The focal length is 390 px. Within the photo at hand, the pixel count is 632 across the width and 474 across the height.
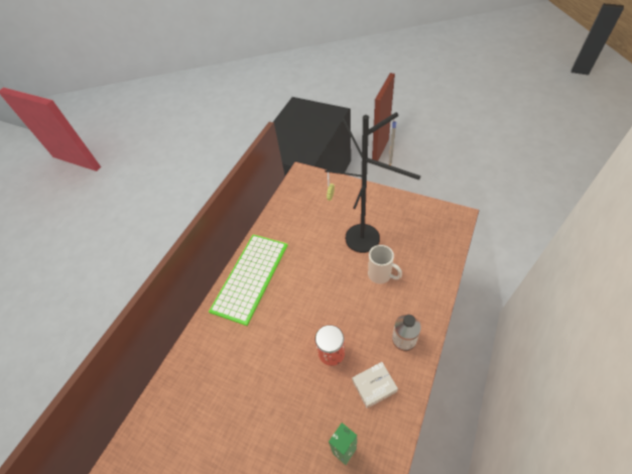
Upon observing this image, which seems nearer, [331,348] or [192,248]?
[331,348]

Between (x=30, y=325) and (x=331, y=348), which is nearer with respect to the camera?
(x=331, y=348)

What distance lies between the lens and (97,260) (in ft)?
6.939

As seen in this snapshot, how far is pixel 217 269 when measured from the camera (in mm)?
1351

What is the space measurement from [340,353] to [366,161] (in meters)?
0.494

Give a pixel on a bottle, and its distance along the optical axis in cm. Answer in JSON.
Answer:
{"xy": [405, 332], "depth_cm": 96.9}

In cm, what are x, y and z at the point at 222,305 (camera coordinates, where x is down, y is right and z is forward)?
(20.4, -28.2, 115.6)

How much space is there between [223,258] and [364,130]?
2.352 feet

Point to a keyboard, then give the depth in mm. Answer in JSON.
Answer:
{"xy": [248, 279], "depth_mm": 1200}

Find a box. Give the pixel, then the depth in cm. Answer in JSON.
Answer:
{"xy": [374, 384], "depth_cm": 97.3}

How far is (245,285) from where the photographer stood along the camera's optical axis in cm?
118.8

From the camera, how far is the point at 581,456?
2.227 ft

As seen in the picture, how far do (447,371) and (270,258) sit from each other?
93.8 centimetres

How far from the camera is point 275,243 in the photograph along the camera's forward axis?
1273 millimetres

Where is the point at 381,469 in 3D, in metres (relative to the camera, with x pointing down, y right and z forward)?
(0.538, 0.151, 0.892)

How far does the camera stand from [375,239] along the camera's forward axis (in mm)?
1254

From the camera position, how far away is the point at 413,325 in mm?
957

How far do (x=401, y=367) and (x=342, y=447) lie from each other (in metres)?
0.327

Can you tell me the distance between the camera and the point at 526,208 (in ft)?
6.847

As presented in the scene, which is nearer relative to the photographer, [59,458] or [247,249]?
[59,458]
